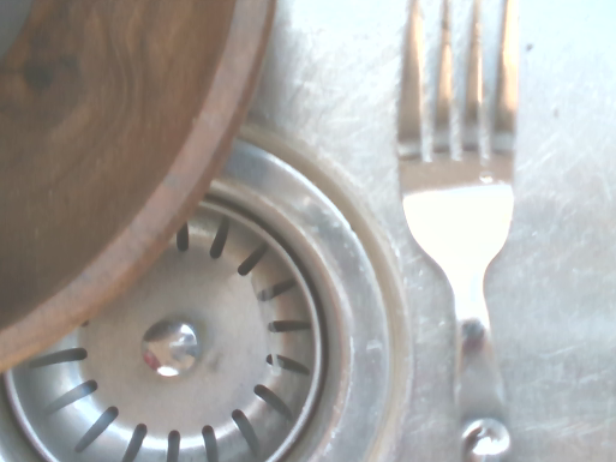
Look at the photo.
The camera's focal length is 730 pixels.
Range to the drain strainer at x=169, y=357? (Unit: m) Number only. 0.177
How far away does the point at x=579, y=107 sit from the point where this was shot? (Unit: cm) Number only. 16.5
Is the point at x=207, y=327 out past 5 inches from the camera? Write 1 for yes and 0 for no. 1
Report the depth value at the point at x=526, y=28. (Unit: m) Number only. 0.164
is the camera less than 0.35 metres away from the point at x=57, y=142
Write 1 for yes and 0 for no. 1
